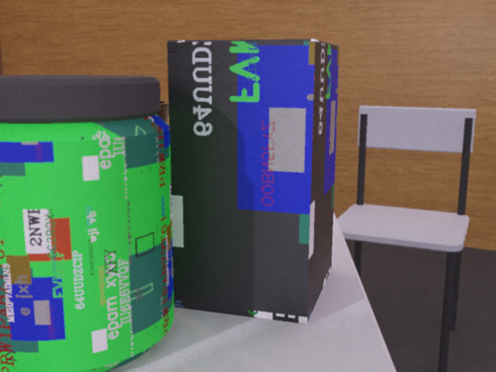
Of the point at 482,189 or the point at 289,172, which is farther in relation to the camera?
the point at 482,189

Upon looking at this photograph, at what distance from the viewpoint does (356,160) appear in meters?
3.428

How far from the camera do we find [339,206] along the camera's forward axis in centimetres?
352.1

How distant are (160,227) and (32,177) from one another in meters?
0.054

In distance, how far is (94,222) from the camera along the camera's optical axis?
0.198 meters

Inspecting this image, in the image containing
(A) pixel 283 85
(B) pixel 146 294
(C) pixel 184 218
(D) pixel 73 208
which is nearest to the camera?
(D) pixel 73 208

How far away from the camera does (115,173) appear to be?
7.87 inches

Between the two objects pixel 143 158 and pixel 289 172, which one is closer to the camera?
pixel 143 158

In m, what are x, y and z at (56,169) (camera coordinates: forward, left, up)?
(0.190, 0.063, 0.006)

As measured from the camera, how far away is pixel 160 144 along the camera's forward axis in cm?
21.9

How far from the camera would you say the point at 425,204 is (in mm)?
3310

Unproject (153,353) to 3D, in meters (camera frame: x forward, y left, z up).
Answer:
(0.231, 0.038, -0.067)

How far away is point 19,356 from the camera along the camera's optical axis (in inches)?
7.96

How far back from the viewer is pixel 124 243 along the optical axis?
0.207 metres

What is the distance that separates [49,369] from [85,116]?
90mm

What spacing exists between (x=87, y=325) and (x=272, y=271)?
0.087 metres

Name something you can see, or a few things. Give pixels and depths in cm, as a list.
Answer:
- box [252,174]: 25.0 cm

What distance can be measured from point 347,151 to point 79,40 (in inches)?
81.54
